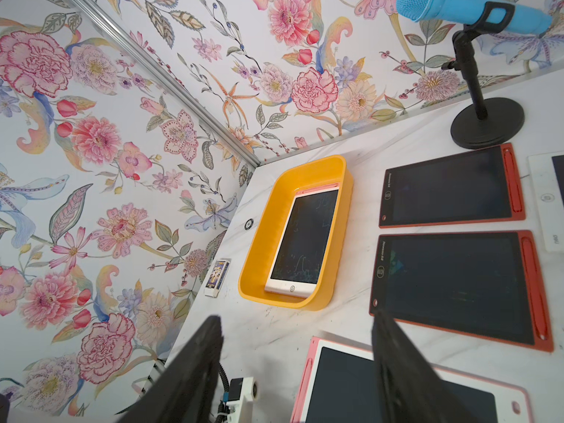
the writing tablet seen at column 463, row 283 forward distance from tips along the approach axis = 212 mm
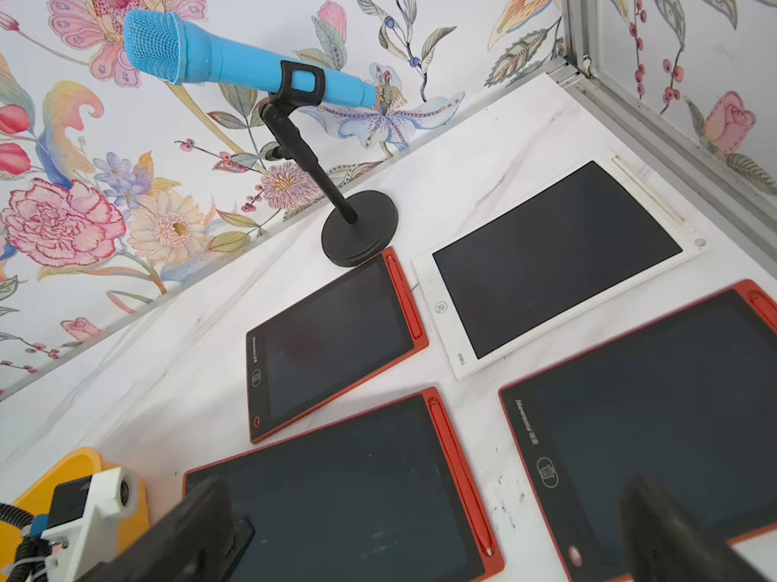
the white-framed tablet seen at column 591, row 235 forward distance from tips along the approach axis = 316 mm
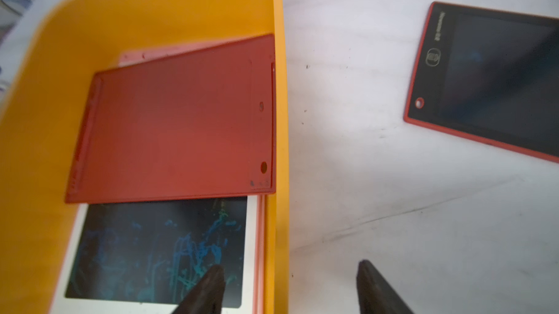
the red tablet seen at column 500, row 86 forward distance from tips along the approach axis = 141 mm
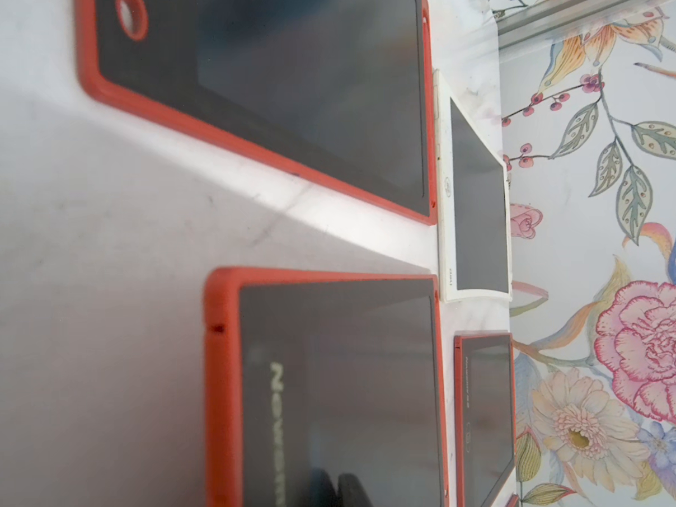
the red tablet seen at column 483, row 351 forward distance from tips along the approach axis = 215 mm
